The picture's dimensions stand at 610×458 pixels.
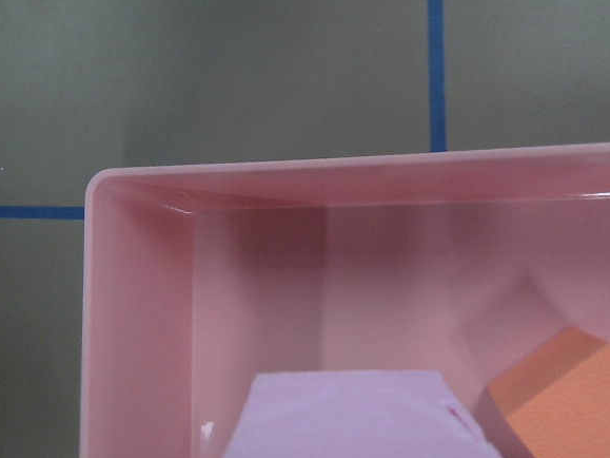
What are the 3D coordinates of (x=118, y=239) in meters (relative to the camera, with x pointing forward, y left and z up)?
(0.273, 0.104, -0.006)

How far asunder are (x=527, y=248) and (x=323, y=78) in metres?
0.17

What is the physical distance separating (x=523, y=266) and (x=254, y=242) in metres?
0.17

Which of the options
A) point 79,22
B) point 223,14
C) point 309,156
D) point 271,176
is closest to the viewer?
point 271,176

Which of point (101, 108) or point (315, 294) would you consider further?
point (101, 108)

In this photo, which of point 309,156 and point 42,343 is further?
point 42,343

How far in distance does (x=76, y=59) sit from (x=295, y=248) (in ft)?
0.78

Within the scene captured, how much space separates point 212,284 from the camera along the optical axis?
340mm

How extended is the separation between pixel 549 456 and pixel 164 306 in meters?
0.23

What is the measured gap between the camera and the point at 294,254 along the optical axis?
12.87 inches

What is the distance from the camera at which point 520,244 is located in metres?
0.29

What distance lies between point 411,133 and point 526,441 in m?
0.19

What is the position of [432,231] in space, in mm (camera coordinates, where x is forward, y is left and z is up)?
(306, -80, -2)

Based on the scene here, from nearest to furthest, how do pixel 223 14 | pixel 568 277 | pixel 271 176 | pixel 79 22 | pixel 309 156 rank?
pixel 271 176, pixel 568 277, pixel 309 156, pixel 223 14, pixel 79 22

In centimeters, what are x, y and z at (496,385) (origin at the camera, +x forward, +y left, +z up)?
(28.0, -11.0, -9.0)

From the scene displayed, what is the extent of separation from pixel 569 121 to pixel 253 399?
262mm

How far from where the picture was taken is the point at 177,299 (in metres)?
0.33

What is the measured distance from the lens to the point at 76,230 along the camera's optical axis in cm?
37.6

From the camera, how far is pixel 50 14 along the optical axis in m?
0.40

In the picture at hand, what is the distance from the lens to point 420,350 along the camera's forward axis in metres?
0.30

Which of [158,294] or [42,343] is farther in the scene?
[42,343]

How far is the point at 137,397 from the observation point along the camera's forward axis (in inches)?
11.26

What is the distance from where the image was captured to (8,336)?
15.20 inches
